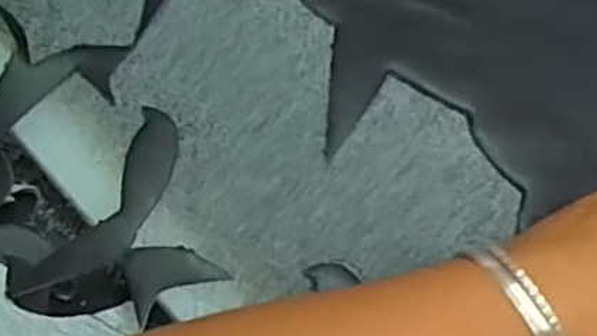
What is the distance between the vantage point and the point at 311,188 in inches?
15.11

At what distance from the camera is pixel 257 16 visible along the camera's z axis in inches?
16.34

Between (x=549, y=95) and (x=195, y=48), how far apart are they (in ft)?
0.572

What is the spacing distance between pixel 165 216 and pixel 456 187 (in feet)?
0.446

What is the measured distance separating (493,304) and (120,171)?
0.182 m

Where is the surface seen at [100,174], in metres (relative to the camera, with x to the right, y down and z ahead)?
(-0.093, 0.003, 0.379)

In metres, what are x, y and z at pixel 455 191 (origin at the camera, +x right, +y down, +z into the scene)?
(0.073, 0.011, 0.387)

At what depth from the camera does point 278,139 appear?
39.2 cm

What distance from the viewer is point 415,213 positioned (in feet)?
1.252

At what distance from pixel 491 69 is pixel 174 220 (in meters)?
0.172

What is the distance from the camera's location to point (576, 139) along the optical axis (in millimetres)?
403

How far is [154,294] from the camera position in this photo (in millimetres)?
360

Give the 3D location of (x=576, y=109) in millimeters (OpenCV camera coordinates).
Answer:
(134, -28, 409)

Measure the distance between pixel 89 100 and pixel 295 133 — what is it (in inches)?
3.93

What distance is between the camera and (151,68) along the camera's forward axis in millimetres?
402

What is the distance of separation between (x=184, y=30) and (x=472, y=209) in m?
0.165

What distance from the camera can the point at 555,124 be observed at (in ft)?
1.330

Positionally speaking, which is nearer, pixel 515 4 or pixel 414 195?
pixel 414 195

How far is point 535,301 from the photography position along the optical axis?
30.2 cm
